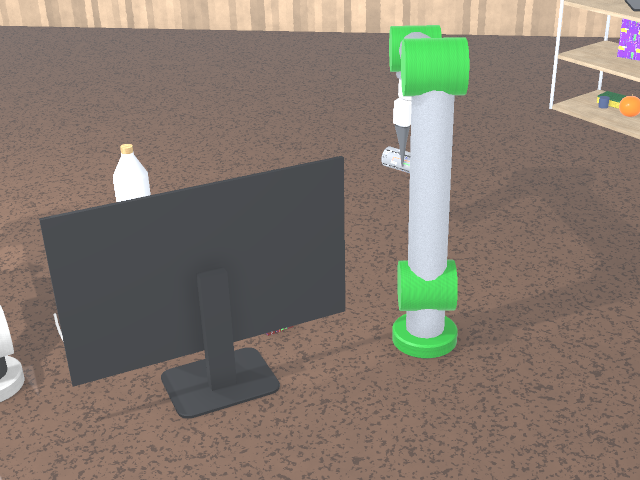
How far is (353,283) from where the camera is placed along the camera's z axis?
2199 mm

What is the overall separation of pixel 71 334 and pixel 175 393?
27.2 centimetres

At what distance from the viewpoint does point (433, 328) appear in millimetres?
1916

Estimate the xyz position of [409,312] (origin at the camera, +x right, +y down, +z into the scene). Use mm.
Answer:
(195, 158, 1922)

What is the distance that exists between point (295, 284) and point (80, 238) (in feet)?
1.515

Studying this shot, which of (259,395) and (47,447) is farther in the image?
(259,395)

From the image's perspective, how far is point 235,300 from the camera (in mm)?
1781

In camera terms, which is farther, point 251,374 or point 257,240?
point 251,374

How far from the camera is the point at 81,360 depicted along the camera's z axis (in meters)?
1.690

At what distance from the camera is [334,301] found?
6.206 feet

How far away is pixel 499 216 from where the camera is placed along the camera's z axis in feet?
8.195

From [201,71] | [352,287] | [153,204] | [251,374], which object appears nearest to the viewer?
[153,204]

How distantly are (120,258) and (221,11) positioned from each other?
2.853m

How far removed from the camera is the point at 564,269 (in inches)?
87.97

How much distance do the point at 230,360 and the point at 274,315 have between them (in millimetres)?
130

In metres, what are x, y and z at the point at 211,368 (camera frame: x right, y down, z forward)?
(-0.221, 0.261, 1.796)

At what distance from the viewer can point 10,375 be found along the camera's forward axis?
6.048 feet
